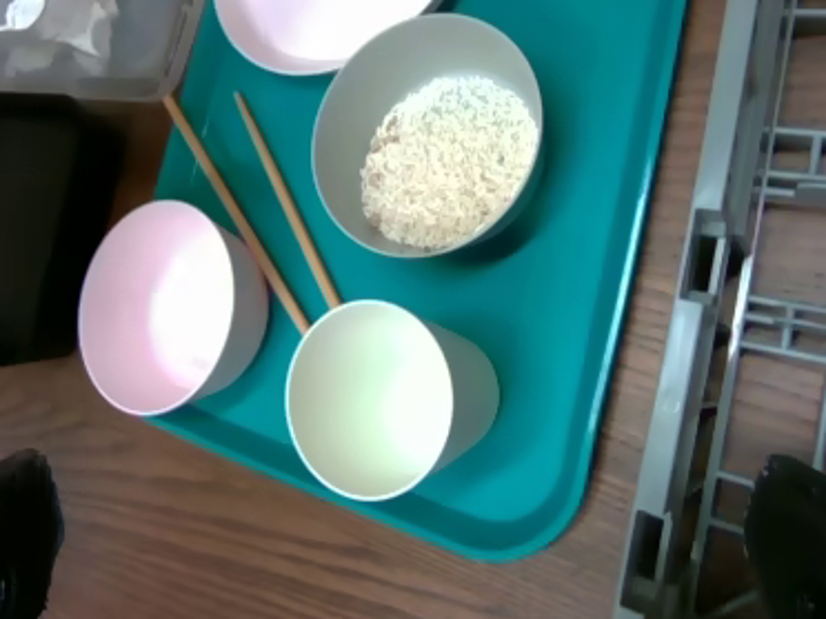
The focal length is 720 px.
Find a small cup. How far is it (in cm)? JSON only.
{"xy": [369, 396], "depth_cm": 30.5}
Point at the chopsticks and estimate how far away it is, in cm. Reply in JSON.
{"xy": [236, 211], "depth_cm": 43.2}
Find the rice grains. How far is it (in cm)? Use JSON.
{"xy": [451, 165], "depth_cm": 36.6}
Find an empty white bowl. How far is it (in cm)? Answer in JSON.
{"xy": [158, 302], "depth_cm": 44.9}
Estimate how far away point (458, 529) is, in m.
0.335
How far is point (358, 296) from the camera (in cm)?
39.3
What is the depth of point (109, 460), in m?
0.464
